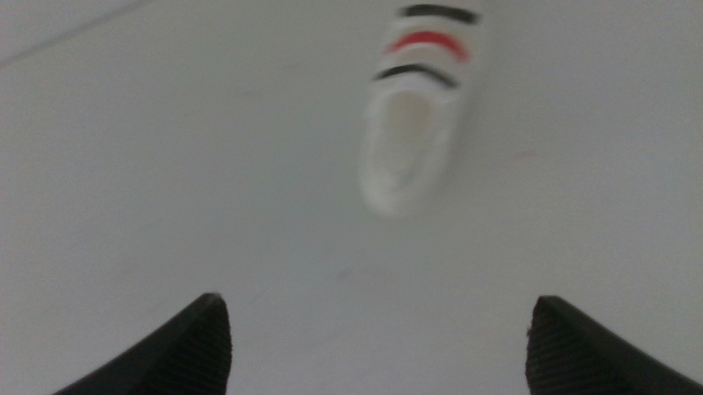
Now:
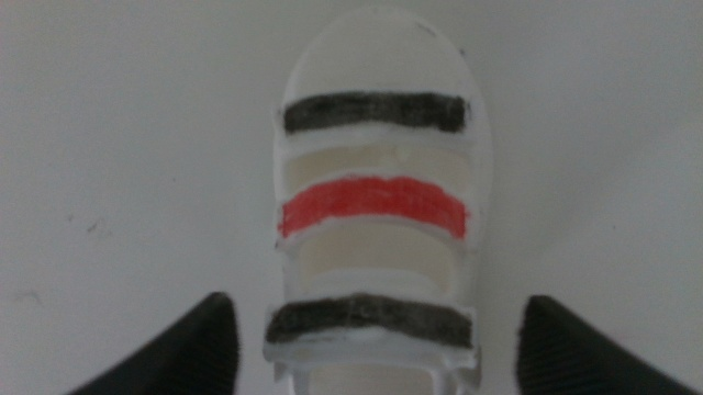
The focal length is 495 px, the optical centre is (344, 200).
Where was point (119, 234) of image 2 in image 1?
[298, 76]
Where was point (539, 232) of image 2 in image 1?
[505, 103]
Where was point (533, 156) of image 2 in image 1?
[509, 67]
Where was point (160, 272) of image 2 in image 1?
[313, 97]
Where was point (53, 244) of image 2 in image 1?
[264, 76]
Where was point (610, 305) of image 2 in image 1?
[532, 143]
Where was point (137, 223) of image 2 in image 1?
[308, 72]
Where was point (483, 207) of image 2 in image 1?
[480, 88]
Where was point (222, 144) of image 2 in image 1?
[358, 41]
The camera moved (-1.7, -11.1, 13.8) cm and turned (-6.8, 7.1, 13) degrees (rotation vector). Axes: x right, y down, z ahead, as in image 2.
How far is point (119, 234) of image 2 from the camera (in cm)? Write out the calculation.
In image 1: (298, 76)
Lens distortion: small
Without the rotation = (298, 76) rotated by (6.8, -7.1, -13) degrees = (197, 30)
Parallax in y = 30 − 234 = -204 px
Pixels from centre = 30 − 200 = -170 px
Depth = (focal length × move down − pixels from centre × move ahead) / parallax = (495 × (-11.1) − (-170) × 13.8) / (-204) = (-5494.5 − (-2346)) / (-204) = -3148.5 / (-204) = 15.4 cm
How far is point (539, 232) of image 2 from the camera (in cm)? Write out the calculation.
In image 1: (505, 103)
Lens distortion: small
Without the rotation = (505, 103) rotated by (6.8, -7.1, -13) degrees = (412, 17)
Parallax in y = 17 − 232 = -215 px
Pixels from centre = 17 − 200 = -183 px
Depth = (focal length × move down − pixels from centre × move ahead) / parallax = (495 × (-11.1) − (-183) × 13.8) / (-215) = (-5494.5 − (-2525.4)) / (-215) = -2969.1 / (-215) = 13.8 cm
